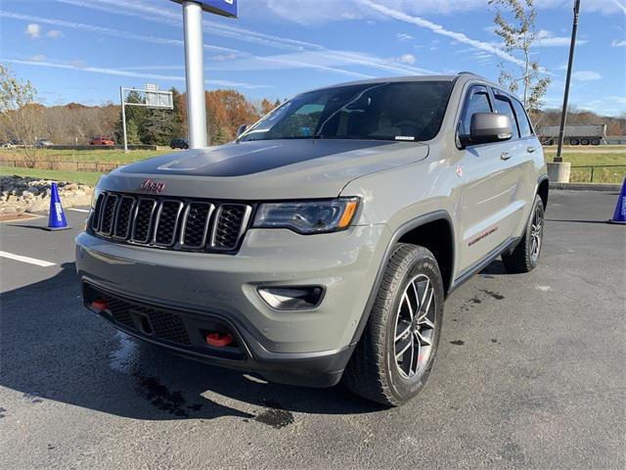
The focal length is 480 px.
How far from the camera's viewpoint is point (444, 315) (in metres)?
4.16

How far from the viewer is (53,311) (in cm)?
431

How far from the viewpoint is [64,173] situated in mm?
22844

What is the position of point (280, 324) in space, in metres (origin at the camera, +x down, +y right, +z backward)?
(0.39, -0.14, -2.08)

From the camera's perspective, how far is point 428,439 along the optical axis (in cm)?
240

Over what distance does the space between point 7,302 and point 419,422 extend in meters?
4.10

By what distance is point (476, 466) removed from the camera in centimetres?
219

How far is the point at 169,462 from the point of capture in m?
2.25

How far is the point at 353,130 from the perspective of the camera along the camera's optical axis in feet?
11.3

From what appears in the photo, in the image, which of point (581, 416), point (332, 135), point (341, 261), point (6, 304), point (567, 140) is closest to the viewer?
point (341, 261)

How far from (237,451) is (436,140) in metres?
2.14

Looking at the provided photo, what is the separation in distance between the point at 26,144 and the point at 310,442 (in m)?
32.3

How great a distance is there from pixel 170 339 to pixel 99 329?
1822 mm

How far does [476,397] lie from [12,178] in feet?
62.4

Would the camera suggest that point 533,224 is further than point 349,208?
Yes

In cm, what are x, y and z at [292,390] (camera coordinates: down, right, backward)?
(95, -12, -292)

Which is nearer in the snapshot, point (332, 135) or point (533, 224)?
point (332, 135)

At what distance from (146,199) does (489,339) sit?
8.84 ft

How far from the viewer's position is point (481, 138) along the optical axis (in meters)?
3.17

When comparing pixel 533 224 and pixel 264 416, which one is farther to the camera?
pixel 533 224

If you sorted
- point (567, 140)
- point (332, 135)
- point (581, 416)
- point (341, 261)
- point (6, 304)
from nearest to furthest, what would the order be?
point (341, 261) < point (581, 416) < point (332, 135) < point (6, 304) < point (567, 140)

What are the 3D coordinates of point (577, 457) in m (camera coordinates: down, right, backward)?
(1.04, 1.24, -2.24)

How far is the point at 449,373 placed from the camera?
3.10 metres
